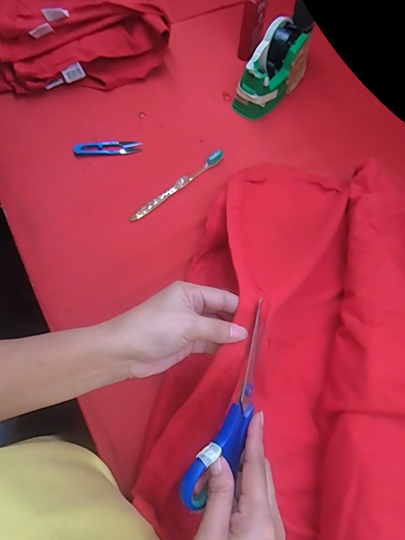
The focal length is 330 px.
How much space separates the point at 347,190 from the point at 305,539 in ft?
1.39

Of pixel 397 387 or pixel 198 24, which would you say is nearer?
pixel 397 387

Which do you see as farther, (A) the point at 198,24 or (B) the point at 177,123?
(A) the point at 198,24

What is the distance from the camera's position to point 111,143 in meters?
0.52

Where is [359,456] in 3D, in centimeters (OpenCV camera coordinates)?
(15.1, 18.0, 31.3)

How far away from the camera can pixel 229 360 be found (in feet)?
0.96

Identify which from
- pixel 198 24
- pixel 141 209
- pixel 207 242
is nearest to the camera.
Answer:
pixel 207 242

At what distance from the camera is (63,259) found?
44.8 cm

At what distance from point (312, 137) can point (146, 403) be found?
495 mm

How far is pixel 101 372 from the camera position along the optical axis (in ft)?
0.85

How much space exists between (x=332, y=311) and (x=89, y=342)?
0.30 metres

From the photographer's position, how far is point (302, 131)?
56.4 centimetres

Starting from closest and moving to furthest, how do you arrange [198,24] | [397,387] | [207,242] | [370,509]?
[370,509], [397,387], [207,242], [198,24]

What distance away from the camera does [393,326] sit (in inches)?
13.72

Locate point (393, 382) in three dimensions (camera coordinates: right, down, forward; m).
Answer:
(0.191, 0.113, 0.326)

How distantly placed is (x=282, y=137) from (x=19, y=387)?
1.722 feet

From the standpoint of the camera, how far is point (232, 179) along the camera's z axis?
1.558 ft

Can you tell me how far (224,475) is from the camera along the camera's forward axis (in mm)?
257

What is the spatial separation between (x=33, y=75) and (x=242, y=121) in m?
0.35

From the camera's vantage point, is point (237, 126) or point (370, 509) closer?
point (370, 509)

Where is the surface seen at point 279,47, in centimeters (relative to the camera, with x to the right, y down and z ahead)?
(12.4, -35.8, 52.3)

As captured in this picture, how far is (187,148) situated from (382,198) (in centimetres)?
29.6

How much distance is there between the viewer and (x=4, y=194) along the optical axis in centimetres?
47.8
